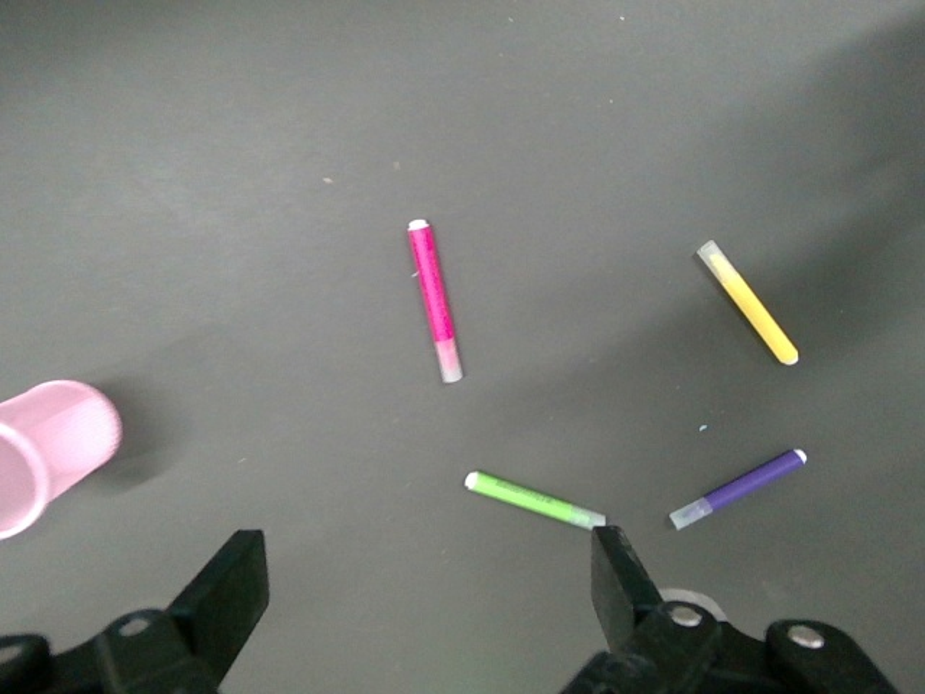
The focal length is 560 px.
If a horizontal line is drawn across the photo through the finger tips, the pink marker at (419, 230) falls above it.
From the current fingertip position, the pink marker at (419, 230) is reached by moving 27 mm to the left, 134 mm up and 289 mm forward.
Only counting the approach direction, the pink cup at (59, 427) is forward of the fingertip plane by 240 mm.
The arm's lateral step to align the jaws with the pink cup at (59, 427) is 287 mm to the left.
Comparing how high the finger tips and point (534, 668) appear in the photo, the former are higher.
